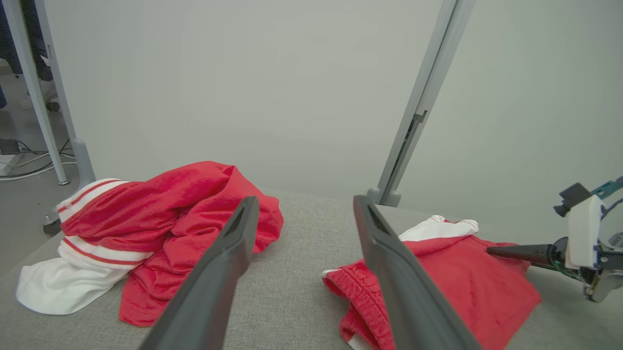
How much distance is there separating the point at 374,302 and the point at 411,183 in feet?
2.124

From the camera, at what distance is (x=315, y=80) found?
61.6 cm

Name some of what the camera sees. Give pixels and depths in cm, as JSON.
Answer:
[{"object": "grey post", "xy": [423, 106], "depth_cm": 64.6}]

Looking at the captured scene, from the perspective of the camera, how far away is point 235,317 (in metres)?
0.210

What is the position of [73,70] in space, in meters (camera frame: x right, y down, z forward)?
(-0.636, -0.310, 0.603)

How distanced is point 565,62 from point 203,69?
937mm

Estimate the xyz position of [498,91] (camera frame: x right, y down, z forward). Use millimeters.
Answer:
(501, -252, 617)

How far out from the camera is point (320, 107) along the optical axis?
0.649m

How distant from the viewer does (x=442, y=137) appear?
0.684 metres

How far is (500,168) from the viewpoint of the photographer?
28.64 inches

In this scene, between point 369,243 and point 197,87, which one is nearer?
point 369,243

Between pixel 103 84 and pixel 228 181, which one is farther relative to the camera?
pixel 103 84

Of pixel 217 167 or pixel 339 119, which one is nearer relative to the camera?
pixel 217 167

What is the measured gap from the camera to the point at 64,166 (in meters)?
1.039

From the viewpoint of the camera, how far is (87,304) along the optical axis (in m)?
0.200

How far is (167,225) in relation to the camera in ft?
0.755

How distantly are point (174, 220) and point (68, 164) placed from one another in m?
1.274

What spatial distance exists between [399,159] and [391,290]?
2.359 feet
